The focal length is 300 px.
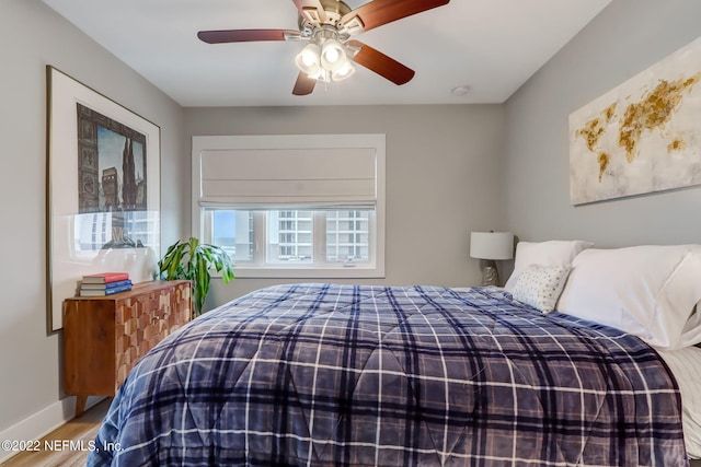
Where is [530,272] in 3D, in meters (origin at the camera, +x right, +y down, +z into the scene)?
(1.02, 0.22, 1.72)

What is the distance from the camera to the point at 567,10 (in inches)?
71.9

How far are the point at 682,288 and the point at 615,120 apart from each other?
1076 mm

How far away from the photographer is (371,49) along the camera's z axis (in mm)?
1717

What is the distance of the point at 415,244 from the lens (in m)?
3.18

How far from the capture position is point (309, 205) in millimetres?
3148

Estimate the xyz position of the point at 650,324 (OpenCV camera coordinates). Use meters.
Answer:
(1.10, 0.33, 1.11)

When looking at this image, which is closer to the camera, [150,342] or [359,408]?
[359,408]

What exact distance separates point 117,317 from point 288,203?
1.73 metres

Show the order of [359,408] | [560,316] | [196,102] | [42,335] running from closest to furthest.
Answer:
[359,408], [560,316], [42,335], [196,102]

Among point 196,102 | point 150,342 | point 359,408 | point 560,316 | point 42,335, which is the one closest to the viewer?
point 359,408

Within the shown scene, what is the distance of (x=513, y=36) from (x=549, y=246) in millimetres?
1432

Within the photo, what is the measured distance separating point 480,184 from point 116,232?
3.25 meters

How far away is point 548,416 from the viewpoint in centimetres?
97

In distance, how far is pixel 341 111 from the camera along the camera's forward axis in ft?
10.4

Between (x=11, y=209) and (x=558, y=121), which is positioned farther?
(x=558, y=121)

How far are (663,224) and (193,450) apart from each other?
2192 millimetres

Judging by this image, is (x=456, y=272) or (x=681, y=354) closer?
(x=681, y=354)

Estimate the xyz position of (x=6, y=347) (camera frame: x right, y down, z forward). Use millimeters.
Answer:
(-1784, 590, 1575)

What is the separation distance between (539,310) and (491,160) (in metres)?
2.02

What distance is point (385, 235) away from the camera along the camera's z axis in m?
3.16

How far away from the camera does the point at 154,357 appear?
109 centimetres

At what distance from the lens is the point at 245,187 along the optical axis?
3188 mm
